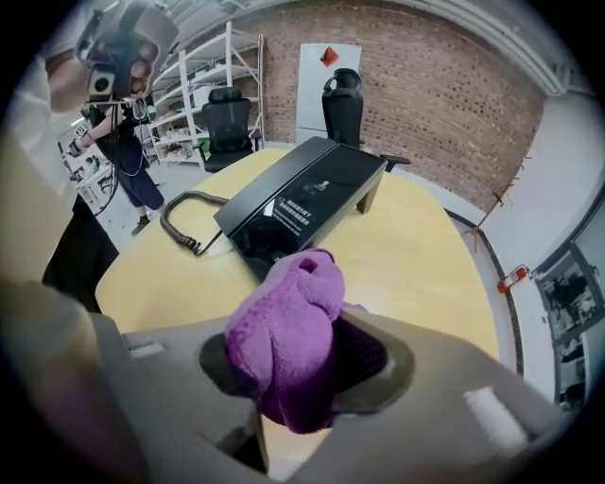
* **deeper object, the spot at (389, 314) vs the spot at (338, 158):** the spot at (338, 158)
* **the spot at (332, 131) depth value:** 91.7cm
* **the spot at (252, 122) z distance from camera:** 174.4cm
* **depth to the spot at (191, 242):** 14.2cm
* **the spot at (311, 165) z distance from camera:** 16.2cm
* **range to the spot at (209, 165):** 104.3cm
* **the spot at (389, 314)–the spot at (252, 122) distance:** 263.8cm
